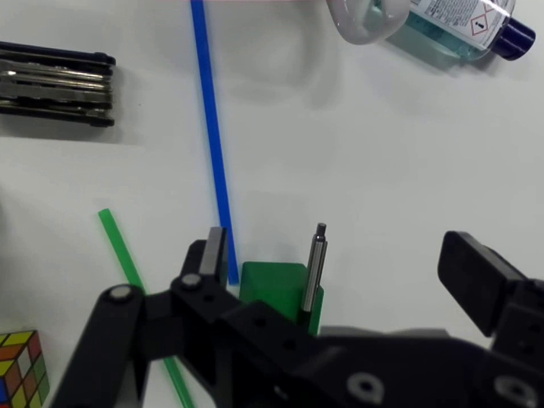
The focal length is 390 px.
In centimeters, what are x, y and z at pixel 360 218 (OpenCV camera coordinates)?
(7.0, 1.2, 31.6)

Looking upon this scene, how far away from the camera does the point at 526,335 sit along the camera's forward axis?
0.299 feet

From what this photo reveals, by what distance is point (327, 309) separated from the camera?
329 mm

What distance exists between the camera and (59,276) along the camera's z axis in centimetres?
27.4

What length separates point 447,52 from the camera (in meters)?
0.30

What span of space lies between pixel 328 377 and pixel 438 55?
0.29 meters

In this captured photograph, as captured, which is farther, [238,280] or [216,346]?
[238,280]

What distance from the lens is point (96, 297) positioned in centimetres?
28.3

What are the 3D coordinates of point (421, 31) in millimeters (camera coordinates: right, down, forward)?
(104, -121, 278)

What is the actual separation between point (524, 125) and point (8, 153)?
0.39m

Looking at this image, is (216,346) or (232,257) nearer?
(216,346)

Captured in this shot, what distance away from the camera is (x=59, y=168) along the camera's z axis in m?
0.26

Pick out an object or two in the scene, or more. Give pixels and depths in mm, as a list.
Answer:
- pen (315, 266): 253 mm
- multi-tool (34, 84): 216 mm
- blue straw (212, 124): 272 mm

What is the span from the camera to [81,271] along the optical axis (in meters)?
0.28

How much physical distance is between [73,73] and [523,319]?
0.24 meters

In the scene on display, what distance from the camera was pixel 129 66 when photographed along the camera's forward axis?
0.834 feet

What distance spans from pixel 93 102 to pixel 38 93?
3.0 centimetres

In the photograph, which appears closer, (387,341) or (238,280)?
(387,341)
